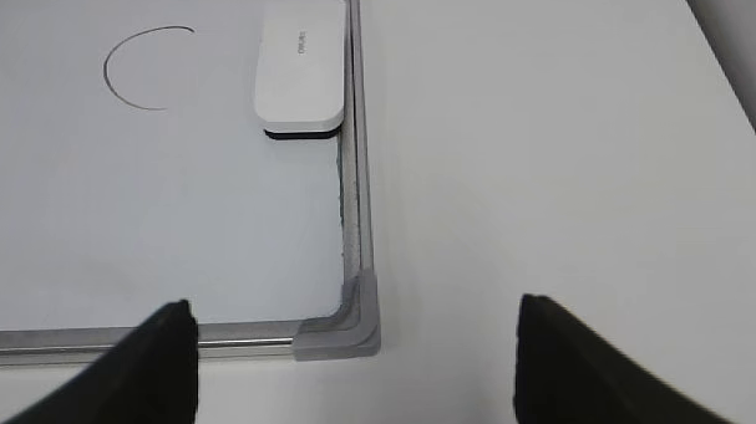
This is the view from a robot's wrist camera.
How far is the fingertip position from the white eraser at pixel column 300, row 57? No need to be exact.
33 centimeters
